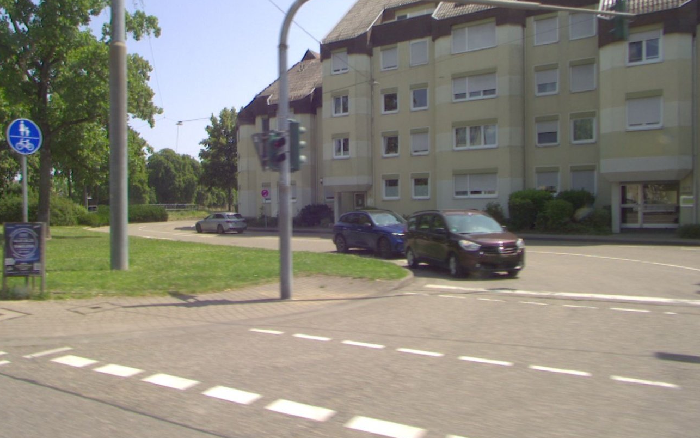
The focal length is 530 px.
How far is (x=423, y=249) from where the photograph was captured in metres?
15.6

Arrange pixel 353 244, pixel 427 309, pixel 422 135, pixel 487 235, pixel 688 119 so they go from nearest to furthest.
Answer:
1. pixel 427 309
2. pixel 487 235
3. pixel 353 244
4. pixel 688 119
5. pixel 422 135

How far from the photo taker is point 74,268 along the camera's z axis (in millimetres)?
11955

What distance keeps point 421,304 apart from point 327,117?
2795 cm

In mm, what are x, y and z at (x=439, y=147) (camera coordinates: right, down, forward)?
(5276, -4142, 32736)

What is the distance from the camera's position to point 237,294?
9.96 m

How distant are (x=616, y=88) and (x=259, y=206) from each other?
90.8 feet

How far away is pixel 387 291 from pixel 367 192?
2534 cm

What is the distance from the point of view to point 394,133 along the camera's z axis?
3516 cm

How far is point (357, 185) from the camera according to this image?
3527 cm

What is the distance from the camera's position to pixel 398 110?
3512cm

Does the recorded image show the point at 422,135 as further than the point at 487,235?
Yes

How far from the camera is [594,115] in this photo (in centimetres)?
2975

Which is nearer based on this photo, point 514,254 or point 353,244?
point 514,254

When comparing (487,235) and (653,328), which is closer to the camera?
(653,328)

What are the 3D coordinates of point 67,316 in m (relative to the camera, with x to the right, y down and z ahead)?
(-4.23, 1.40, 7.61)

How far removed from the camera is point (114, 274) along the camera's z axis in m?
11.0

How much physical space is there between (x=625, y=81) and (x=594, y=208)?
6.07m

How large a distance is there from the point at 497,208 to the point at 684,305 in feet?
63.8

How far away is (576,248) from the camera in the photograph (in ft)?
70.2

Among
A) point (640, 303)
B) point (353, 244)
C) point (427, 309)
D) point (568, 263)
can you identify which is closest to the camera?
point (427, 309)

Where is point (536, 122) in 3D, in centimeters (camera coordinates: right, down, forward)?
(1032, -517, 3114)

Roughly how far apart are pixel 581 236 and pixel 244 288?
64.6 ft
